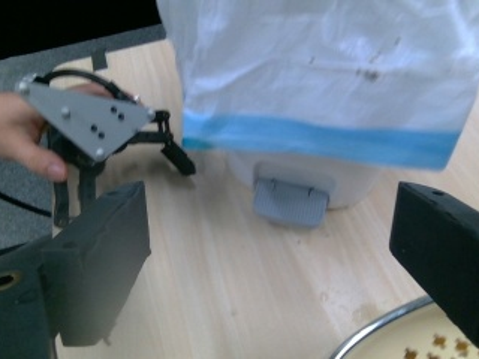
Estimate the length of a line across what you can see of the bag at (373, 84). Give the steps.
True size ≈ 14.1 cm
Endpoints: (183, 84), (478, 84)
Size in the image = 478 − 183 = 295 px
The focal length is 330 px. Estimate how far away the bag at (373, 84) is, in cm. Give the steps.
Distance from the camera = focal length × true size ÷ size in the image = 330 × 14.1 ÷ 295 = 15.8 cm
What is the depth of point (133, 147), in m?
0.39
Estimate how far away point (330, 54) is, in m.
0.15
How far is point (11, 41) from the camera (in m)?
1.23
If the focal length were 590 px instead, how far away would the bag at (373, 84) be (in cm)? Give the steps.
Distance from the camera = focal length × true size ÷ size in the image = 590 × 14.1 ÷ 295 = 28.2 cm
